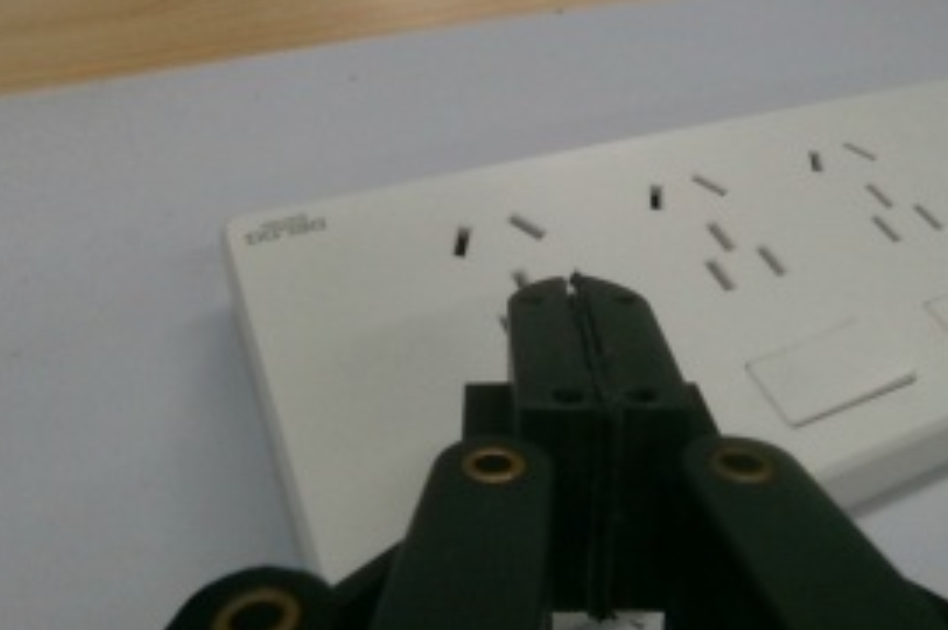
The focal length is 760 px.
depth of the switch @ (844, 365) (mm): 136
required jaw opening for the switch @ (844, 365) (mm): 13
